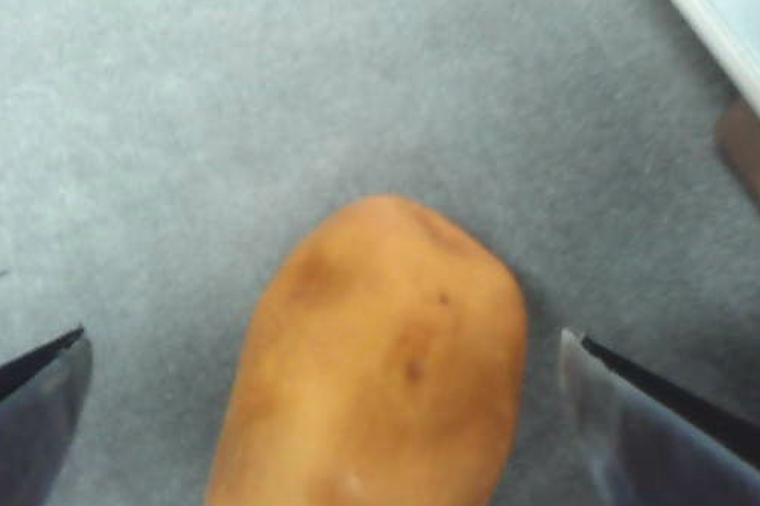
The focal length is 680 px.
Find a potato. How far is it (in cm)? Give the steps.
Pixel: (373, 414)
Edges: (239, 368), (513, 440)
Apparent size = sqrt((513 - 239)^2 + (440 - 368)^2) = 283 px
Actual size ≈ 5.5 cm
Depth = focal length * actual size / apparent size = 680 * 5.5 / 283 = 13.2 cm
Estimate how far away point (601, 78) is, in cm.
19.2
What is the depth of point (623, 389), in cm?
11.2
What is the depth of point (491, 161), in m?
0.19
